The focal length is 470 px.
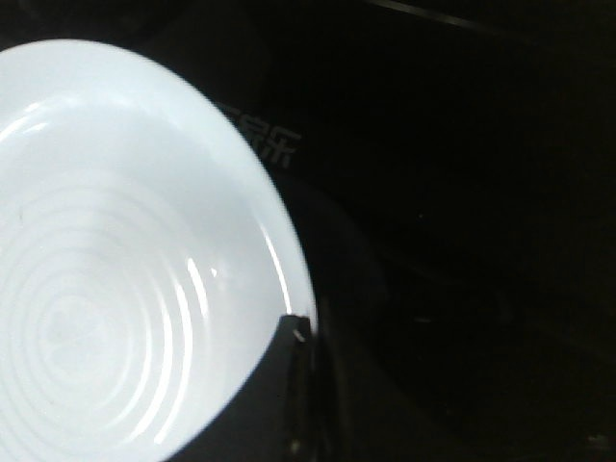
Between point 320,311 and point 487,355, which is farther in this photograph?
point 487,355

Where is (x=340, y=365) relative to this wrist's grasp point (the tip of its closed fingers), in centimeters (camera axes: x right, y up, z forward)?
(0.3, 0.5, -2.9)

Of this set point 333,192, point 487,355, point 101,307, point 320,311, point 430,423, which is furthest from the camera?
point 333,192

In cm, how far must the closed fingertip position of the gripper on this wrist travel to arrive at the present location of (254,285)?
2.3

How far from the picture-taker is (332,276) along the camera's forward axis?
0.183 meters

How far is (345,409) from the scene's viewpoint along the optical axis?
7.4 cm

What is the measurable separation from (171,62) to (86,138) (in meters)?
0.097

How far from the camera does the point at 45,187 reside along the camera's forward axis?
0.140 meters

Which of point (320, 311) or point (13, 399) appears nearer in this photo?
point (320, 311)

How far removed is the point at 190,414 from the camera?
0.130 m

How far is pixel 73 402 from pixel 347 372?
96mm

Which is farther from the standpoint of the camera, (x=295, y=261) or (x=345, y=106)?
(x=345, y=106)

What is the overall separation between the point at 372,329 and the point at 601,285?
76 mm

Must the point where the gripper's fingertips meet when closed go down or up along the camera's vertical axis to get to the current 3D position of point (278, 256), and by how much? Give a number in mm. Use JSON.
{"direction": "up", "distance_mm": 23}

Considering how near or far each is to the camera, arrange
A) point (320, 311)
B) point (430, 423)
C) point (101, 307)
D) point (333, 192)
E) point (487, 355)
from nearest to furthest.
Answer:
point (430, 423), point (320, 311), point (101, 307), point (487, 355), point (333, 192)

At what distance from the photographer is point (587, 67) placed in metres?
0.168

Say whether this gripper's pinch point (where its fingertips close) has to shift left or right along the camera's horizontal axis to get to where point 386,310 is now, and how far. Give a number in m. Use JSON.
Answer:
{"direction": "right", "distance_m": 0.027}

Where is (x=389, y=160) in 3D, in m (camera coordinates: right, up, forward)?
(0.033, 0.023, 0.183)

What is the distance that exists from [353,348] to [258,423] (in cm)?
2.9

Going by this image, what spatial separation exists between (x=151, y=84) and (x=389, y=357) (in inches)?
4.73

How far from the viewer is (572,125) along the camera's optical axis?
0.167 metres

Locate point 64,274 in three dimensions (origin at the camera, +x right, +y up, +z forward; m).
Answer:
(-0.070, -0.016, 0.139)

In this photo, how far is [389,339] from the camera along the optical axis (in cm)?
17.3

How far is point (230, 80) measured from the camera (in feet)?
0.684

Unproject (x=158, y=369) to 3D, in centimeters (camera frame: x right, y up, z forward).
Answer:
(-4.1, -4.2, 13.3)

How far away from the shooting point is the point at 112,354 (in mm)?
136

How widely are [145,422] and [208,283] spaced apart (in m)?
0.043
